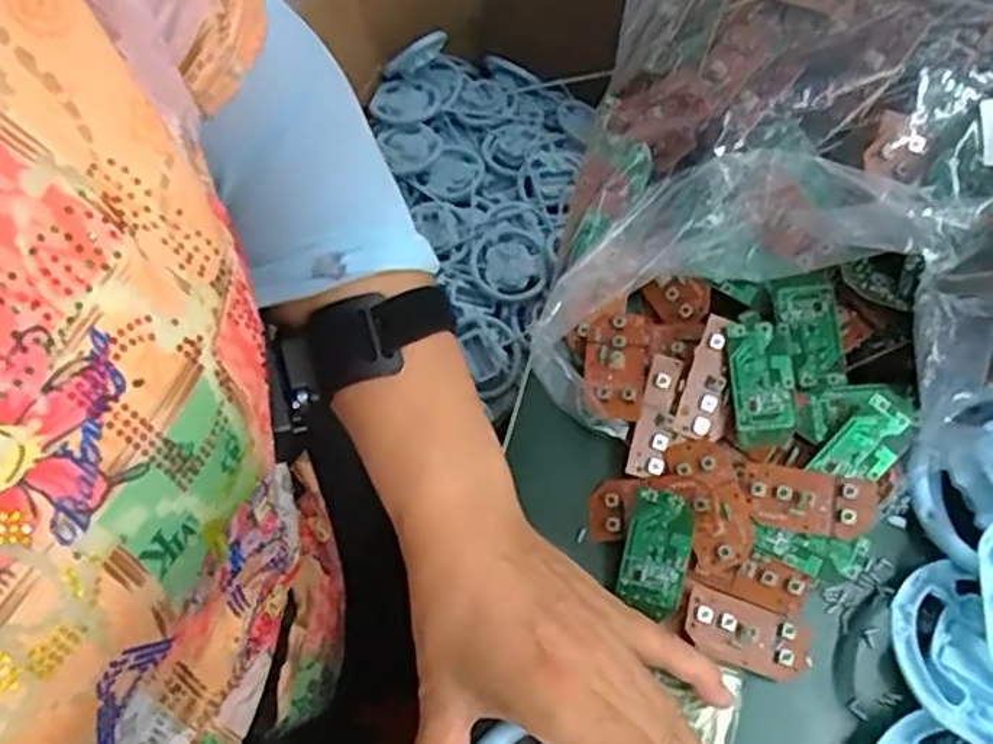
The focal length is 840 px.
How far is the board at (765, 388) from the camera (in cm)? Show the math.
Endpoints: (753, 312), (767, 446)
Physical size ≈ 6.6 cm
Apparent size = √((767 − 753)² + (446 − 312)²) = 135 px
Depth = focal length × physical size ÷ apparent size = 840 × 6.6 ÷ 135 = 41.1 cm
